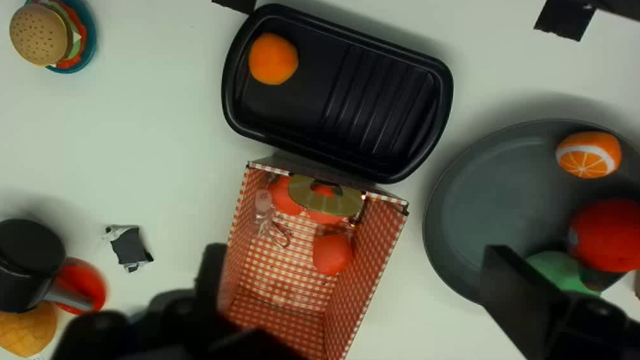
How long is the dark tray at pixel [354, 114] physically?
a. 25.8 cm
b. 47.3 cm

a.

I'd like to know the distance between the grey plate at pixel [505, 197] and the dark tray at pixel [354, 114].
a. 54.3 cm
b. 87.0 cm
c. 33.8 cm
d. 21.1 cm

d.

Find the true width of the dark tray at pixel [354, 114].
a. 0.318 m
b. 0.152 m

b.

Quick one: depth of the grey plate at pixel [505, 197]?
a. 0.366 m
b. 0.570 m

b.

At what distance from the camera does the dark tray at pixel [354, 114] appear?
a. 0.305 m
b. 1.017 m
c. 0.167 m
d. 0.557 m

d.

